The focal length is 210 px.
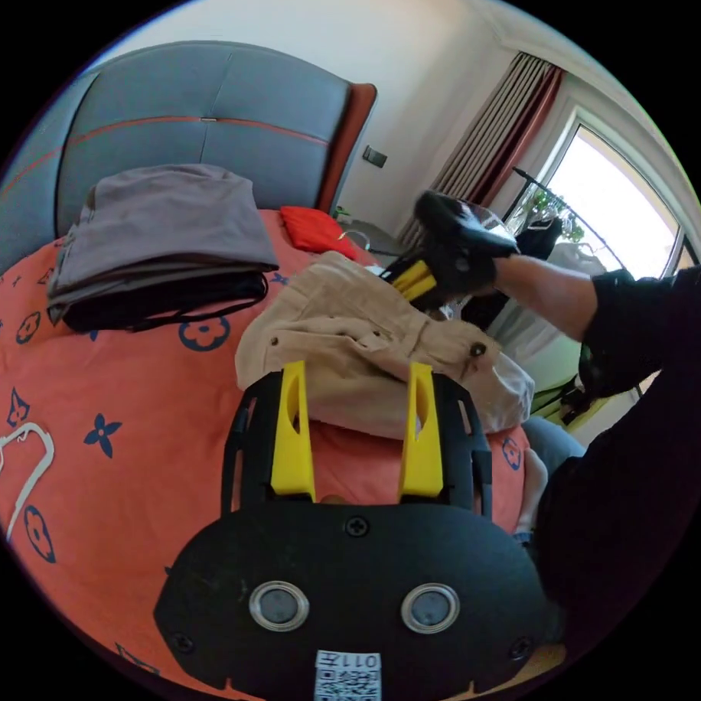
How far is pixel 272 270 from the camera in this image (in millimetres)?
390

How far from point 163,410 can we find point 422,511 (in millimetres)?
296

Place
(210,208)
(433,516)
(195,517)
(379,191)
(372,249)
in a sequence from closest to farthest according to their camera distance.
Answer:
1. (433,516)
2. (195,517)
3. (210,208)
4. (372,249)
5. (379,191)

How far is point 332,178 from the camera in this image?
0.823 m

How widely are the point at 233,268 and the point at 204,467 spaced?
12.14 inches

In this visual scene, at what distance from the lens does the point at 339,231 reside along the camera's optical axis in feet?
2.483

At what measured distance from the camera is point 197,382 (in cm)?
24.5

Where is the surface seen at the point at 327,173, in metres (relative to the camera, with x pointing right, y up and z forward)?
(-0.103, 0.826, 0.804)

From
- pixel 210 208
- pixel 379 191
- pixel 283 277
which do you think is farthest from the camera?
pixel 379 191

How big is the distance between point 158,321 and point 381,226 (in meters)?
1.749

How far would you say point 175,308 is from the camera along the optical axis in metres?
0.289

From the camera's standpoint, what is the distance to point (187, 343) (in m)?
0.272

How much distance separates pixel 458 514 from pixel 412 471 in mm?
22

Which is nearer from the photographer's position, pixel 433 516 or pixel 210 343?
pixel 433 516

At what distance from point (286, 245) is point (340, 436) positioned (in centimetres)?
56.9

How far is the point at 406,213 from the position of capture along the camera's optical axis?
159.5 cm

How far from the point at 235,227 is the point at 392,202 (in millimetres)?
1582

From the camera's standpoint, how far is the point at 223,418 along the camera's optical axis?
0.234 m

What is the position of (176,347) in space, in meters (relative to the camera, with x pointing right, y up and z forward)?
(-0.260, 0.007, 0.259)

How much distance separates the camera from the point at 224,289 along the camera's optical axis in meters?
0.343

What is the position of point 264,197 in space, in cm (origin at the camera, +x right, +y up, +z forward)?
(-34.9, 63.2, 71.2)

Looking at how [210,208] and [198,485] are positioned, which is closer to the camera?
[198,485]

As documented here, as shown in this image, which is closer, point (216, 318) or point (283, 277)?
point (216, 318)
